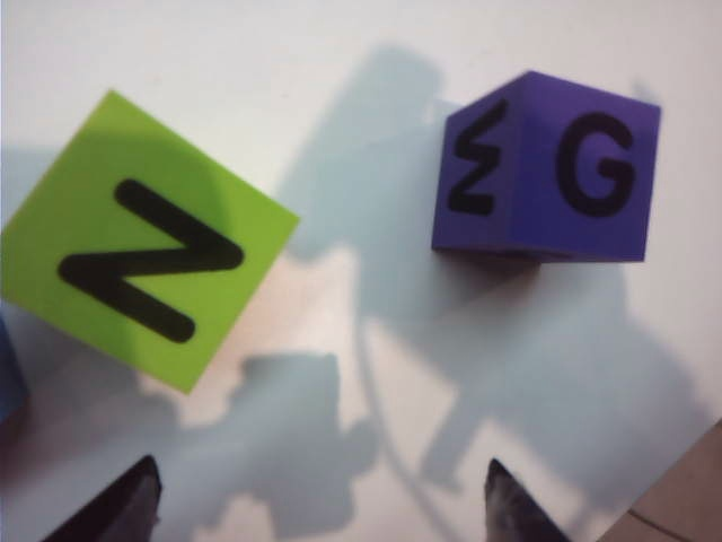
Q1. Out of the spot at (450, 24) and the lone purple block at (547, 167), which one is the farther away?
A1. the spot at (450, 24)

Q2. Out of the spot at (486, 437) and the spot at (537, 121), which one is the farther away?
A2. the spot at (486, 437)

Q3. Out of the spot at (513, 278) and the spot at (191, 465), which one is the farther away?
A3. the spot at (513, 278)

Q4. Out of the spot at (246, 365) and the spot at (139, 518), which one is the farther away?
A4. the spot at (246, 365)

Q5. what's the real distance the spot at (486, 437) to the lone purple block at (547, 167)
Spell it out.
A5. four inches

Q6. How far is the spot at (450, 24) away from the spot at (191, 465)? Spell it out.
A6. seven inches

